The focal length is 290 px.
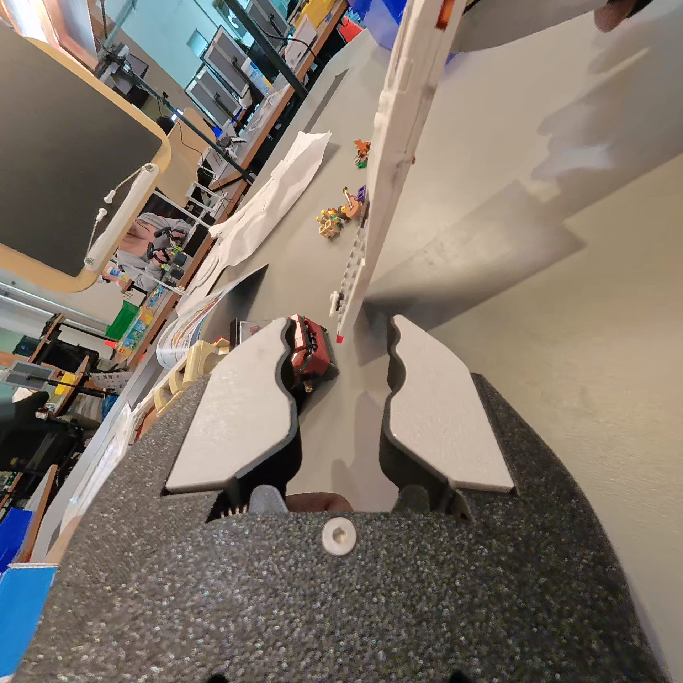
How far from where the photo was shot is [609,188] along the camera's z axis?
0.434 feet

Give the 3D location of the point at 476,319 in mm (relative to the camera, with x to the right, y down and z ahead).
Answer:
(70, -12, 149)

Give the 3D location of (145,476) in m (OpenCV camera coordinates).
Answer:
(-0.043, 0.030, 0.063)

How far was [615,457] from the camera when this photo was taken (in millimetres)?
95

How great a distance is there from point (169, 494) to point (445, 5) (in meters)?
0.147

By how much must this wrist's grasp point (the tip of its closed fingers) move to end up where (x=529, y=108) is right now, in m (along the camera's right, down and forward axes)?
(0.123, -0.142, 0.043)

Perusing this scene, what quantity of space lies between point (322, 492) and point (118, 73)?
1.890m

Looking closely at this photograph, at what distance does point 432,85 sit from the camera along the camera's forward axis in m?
0.094

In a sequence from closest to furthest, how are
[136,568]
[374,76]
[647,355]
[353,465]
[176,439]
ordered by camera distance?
[136,568] < [176,439] < [647,355] < [353,465] < [374,76]

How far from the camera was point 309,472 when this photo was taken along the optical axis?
0.179 metres

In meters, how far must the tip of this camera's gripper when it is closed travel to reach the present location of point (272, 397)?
0.069

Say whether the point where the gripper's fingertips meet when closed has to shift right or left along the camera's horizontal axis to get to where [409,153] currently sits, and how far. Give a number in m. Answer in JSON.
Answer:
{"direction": "right", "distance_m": 0.026}

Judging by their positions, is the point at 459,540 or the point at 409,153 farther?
the point at 409,153

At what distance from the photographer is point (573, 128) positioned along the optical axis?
15.8 cm

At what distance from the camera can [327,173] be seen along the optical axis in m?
0.375

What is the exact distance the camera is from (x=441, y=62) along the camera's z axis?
3.57 inches

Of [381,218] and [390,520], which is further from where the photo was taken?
[381,218]

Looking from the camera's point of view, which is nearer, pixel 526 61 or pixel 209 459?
pixel 209 459

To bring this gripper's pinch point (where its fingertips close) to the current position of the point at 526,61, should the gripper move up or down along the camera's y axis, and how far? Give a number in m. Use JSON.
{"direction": "up", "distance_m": 0.193}

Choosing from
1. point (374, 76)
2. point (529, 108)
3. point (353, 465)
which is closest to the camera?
point (353, 465)

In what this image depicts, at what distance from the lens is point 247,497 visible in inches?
2.57

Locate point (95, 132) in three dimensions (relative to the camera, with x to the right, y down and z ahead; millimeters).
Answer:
(-403, -343, 469)

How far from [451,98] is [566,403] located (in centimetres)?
27.8

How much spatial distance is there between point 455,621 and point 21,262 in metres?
0.702

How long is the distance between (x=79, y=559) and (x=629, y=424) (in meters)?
0.150

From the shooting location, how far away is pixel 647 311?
0.105 metres

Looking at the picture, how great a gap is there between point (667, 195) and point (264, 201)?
0.505 meters
